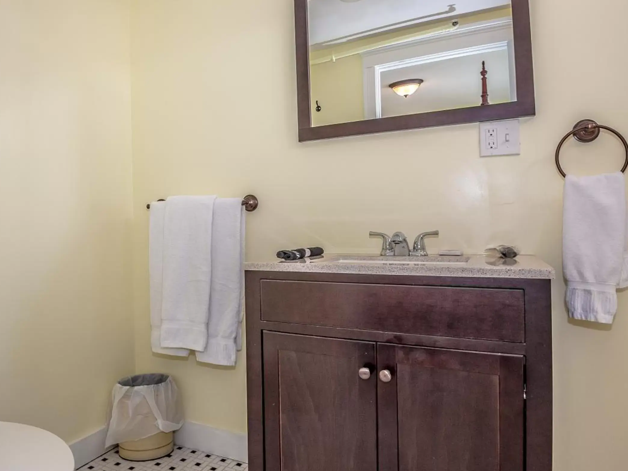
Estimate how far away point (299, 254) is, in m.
1.39
